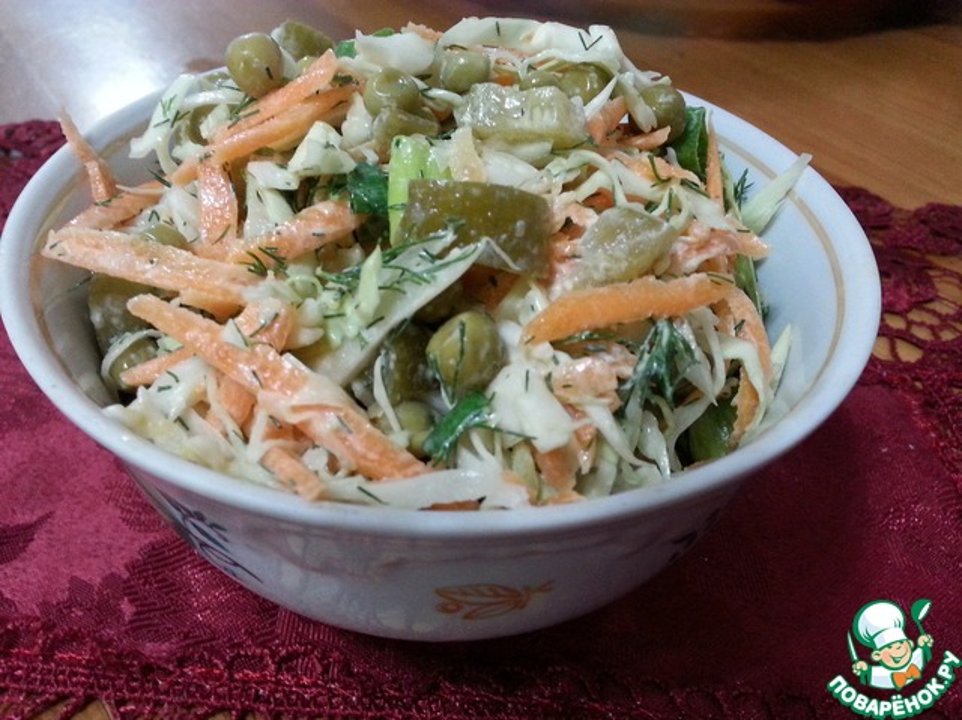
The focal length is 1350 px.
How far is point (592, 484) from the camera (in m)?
0.205
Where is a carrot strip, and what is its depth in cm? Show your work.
Position in the image: (287, 391)
Opposite edges: (134, 298), (420, 472)
Size in pixels = sqrt((420 - 134)^2 + (472 - 298)^2) = 335 px
Actual size: about 4.9 cm
Distance = focal length * actual size / size in pixels = 1350 * 4.9 / 335 = 19.7 cm
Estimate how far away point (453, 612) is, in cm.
20.5
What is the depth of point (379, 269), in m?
0.208
